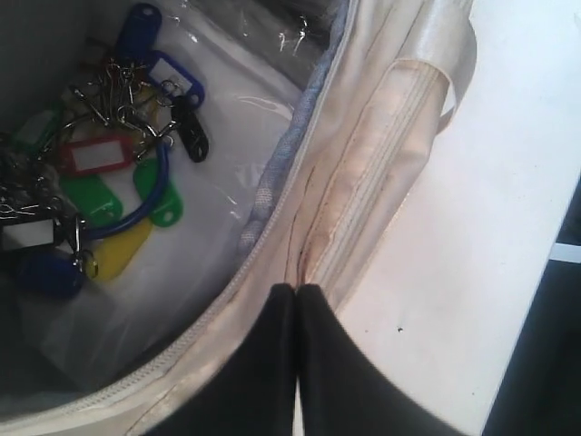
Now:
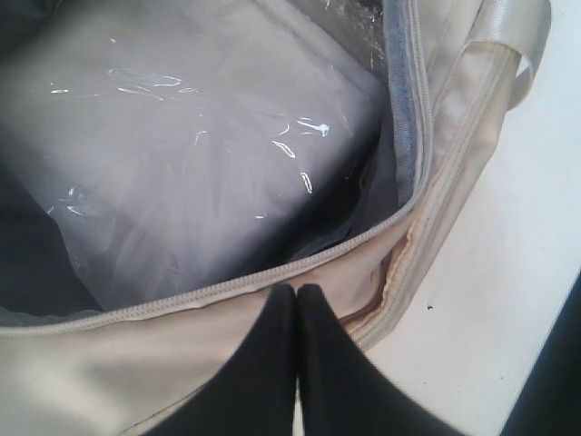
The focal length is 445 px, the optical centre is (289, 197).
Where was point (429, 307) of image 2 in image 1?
[399, 329]
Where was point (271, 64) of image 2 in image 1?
[232, 104]
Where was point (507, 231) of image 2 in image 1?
[468, 247]
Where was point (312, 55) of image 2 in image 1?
[270, 94]
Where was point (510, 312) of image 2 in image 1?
[477, 325]
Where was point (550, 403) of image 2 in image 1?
[522, 412]
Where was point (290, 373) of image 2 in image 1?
on the gripper
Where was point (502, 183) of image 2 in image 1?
[459, 202]
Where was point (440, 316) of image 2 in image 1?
[411, 335]
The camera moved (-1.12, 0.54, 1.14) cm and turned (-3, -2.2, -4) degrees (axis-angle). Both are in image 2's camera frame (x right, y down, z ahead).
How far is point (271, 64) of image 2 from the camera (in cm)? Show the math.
Same point in image 1: (232, 104)
Lens distortion: small
With the camera's turn undone = (232, 104) rotated by (3, 2.2, 4) degrees = (256, 77)
Parallax in x = 256 - 271 = -15 px
Pixels from centre = 256 - 289 = -33 px
Depth = (focal length * move right - pixels from centre * move ahead) / parallax = (445 * (-1.12) - (-33) * 1.14) / (-15) = (-498.4 - (-37.62)) / (-15) = -460.78 / (-15) = 30.7 cm
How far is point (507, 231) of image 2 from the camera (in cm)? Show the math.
Same point in image 1: (468, 247)
Lens distortion: small
With the camera's turn undone = (468, 247) rotated by (3, 2.2, 4) degrees = (484, 237)
Parallax in x = 484 - 507 = -23 px
Pixels from centre = 484 - 289 = 195 px
Depth = (focal length * move right - pixels from centre * move ahead) / parallax = (445 * (-1.12) - 195 * 1.14) / (-23) = (-498.4 - 222.3) / (-23) = -720.7 / (-23) = 31.3 cm
